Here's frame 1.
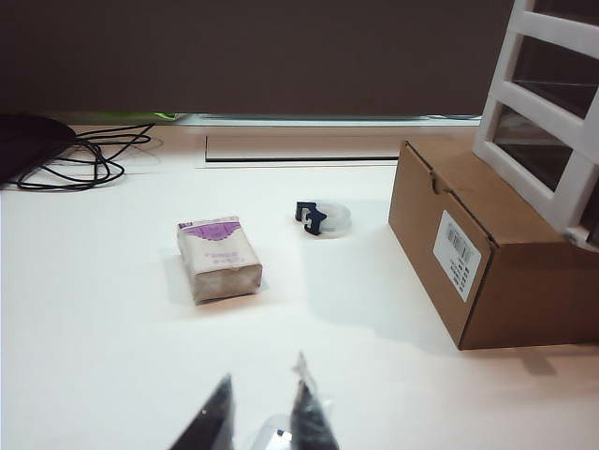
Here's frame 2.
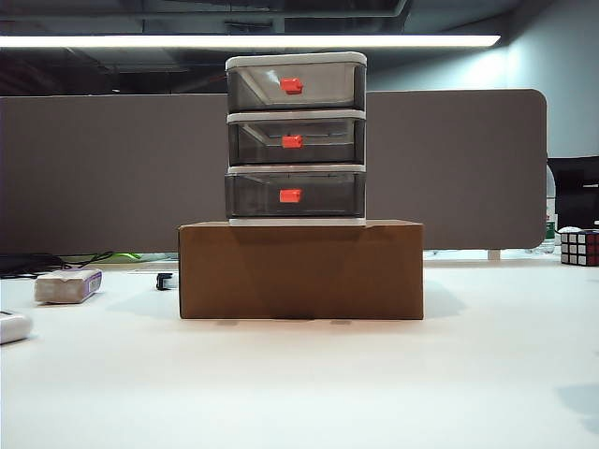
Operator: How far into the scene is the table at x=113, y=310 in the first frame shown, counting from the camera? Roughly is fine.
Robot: 32 centimetres.
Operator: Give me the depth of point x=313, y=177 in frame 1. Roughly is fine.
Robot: 53 centimetres.
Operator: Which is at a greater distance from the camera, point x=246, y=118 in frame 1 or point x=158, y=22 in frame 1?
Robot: Point x=246, y=118 in frame 1.
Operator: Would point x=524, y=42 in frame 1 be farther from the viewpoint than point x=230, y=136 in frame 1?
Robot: No.
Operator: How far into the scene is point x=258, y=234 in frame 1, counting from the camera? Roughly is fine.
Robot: 41 centimetres.
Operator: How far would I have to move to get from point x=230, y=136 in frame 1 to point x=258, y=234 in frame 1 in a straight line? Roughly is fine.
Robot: 26 centimetres.
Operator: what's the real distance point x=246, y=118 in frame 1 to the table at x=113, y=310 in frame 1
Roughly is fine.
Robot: 43 centimetres.
